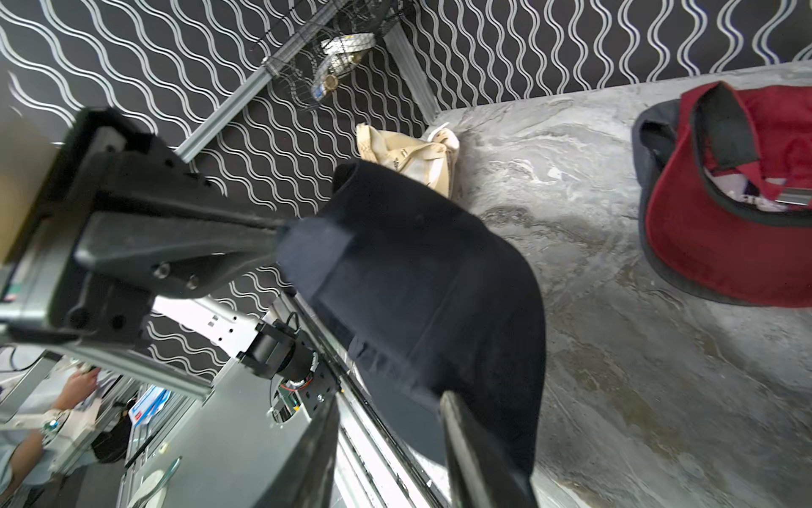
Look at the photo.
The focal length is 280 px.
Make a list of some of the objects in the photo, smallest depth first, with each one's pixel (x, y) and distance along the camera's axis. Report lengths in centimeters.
black wire basket: [329, 51]; 64.3 cm
beige fabric bag: [430, 164]; 65.1 cm

